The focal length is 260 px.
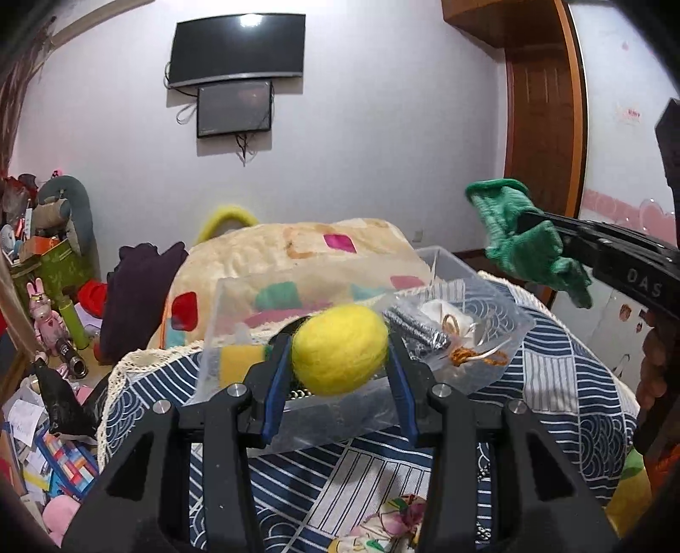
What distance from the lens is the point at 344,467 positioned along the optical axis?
0.500 feet

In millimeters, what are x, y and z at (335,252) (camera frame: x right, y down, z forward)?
(-12, -60, 697)

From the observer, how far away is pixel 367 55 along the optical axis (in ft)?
3.834

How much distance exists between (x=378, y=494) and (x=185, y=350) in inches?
9.98

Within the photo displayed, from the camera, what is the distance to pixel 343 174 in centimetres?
149.0

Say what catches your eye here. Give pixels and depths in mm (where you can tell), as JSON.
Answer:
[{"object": "yellow felt ball", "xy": [340, 349], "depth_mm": 101}, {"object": "bed", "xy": [565, 366]}, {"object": "yellow sponge", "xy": [240, 362], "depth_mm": 126}, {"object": "clear plastic bin", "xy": [442, 260]}, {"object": "cream blanket", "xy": [306, 247], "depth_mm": 693}]

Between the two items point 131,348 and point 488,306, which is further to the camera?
point 131,348

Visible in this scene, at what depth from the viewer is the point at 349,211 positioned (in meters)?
1.618

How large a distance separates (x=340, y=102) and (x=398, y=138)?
1.481ft

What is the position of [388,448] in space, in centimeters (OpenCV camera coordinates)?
(3.6, 13.1, 16.4)

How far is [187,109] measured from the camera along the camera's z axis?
1.000 meters

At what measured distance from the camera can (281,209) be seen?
145.9cm

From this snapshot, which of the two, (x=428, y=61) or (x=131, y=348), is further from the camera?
(x=428, y=61)

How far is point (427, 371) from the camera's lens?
8.9 cm

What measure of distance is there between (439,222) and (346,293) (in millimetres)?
1852

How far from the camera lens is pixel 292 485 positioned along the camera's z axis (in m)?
0.139

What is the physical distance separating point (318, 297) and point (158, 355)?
20.9 centimetres

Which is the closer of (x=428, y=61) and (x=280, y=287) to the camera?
(x=280, y=287)
